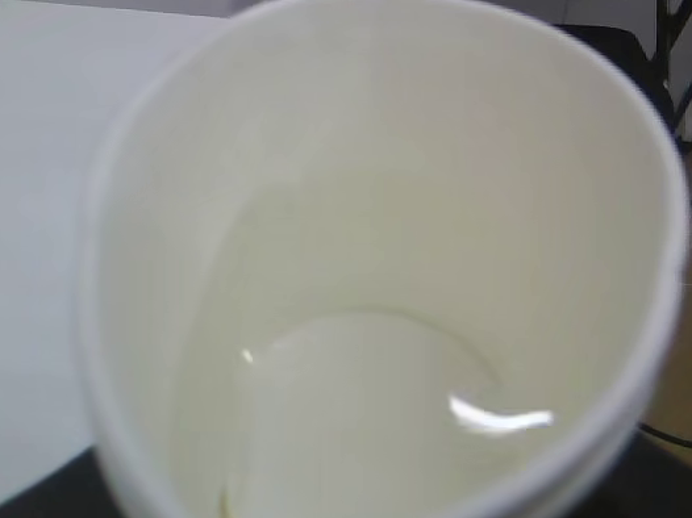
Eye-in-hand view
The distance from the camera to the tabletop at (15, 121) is 51.5 centimetres.
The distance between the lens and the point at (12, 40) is 62.6 centimetres.
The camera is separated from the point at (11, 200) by 44.0 centimetres.
